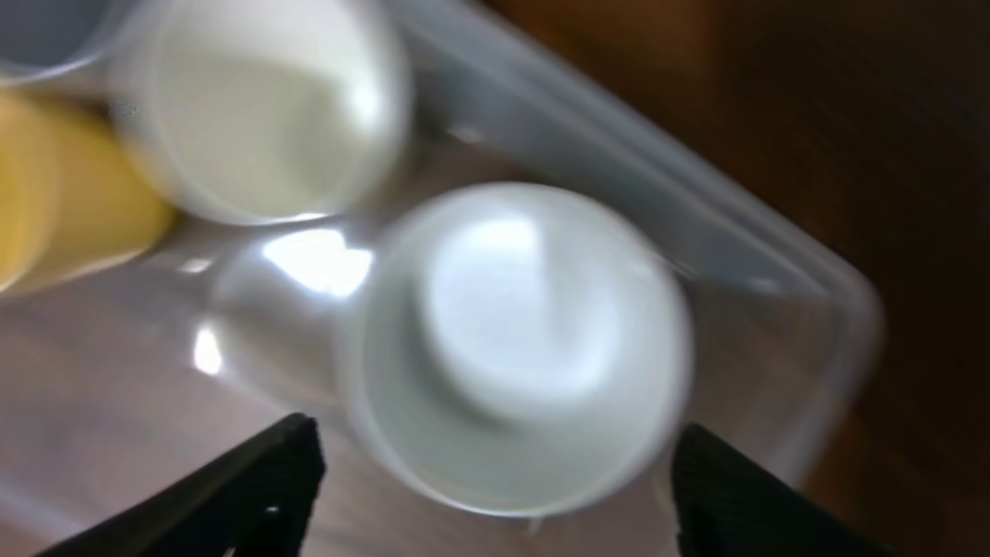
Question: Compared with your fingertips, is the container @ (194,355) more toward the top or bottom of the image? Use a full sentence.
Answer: The container @ (194,355) is closer to the top edge than the fingertips.

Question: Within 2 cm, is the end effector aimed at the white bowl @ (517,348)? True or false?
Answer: False

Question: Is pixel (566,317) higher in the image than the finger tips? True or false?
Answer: True.

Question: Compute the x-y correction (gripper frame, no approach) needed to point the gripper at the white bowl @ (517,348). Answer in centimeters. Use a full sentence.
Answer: The gripper should go 1.1 cm to the right and 4.6 cm down.

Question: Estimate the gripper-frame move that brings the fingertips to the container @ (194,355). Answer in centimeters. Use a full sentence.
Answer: The gripper should go 14.3 cm to the left, 6.3 cm down and 12.9 cm forward.

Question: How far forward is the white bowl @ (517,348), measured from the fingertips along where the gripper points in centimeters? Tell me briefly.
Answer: Estimated 11.1 cm.

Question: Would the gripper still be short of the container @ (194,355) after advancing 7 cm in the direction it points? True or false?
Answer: True

